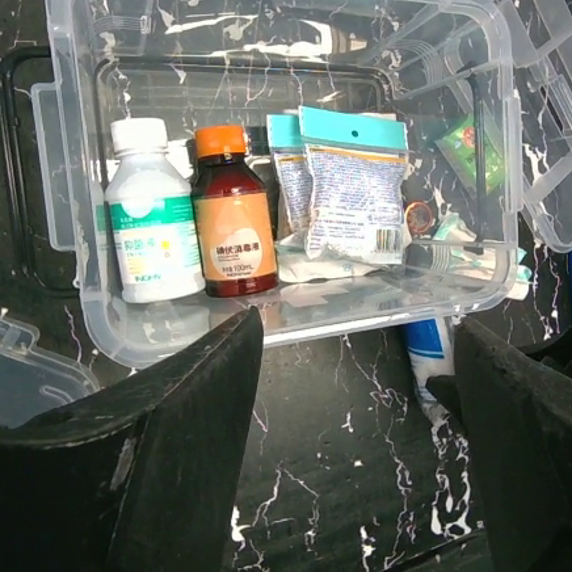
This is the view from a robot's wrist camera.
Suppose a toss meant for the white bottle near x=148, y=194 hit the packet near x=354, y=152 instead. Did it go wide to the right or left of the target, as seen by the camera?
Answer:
Right.
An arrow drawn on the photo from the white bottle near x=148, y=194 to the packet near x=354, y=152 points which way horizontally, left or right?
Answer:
Right.
